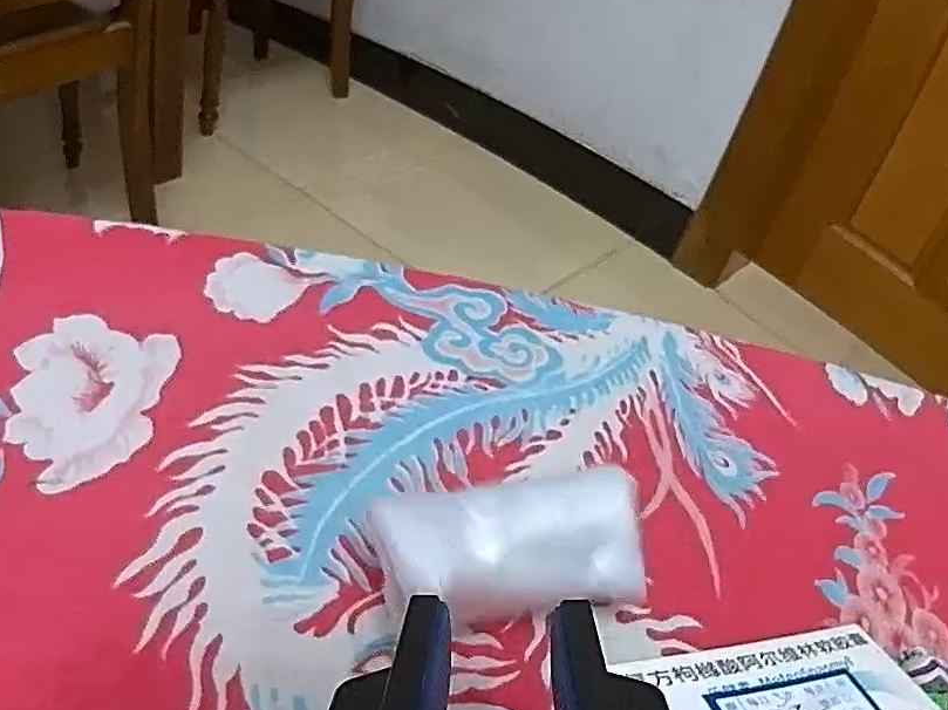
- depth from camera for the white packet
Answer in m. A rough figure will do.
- ~0.18 meters
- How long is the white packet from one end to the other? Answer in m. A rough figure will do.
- ~0.07 meters
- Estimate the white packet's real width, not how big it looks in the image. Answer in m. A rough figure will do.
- ~0.03 meters
